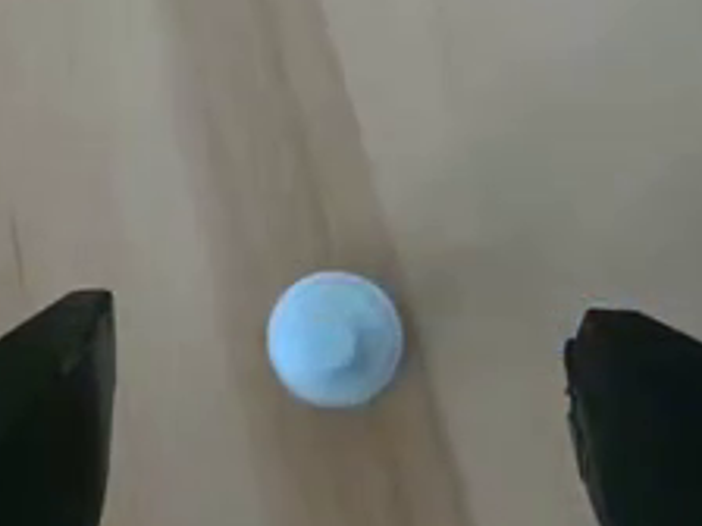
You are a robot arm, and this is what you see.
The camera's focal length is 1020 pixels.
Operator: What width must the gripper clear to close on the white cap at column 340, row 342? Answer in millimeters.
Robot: 18 mm.
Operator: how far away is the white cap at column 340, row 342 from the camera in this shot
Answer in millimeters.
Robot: 133 mm.
